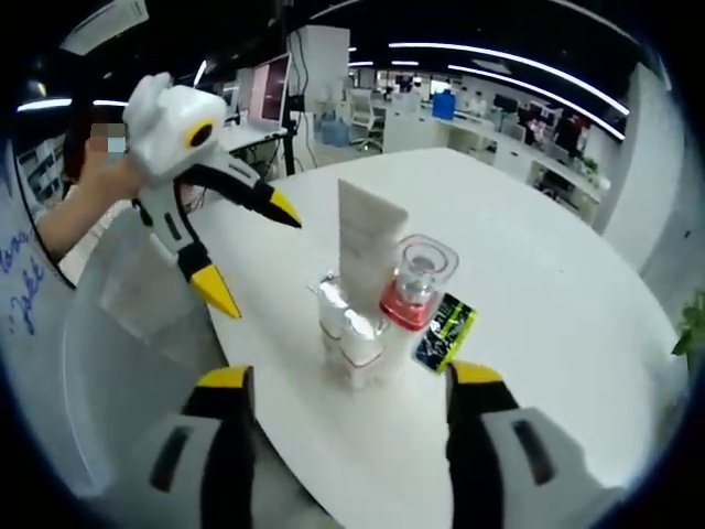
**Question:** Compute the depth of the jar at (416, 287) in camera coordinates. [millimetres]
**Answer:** 134

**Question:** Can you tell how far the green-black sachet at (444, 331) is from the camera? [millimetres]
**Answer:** 273

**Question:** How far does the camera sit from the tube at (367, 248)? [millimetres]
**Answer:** 158

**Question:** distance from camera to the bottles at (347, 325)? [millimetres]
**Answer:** 153

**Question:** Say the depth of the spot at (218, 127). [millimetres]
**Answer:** 138

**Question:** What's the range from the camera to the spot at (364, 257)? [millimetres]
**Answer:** 164

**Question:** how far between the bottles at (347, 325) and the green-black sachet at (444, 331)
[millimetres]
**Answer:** 178

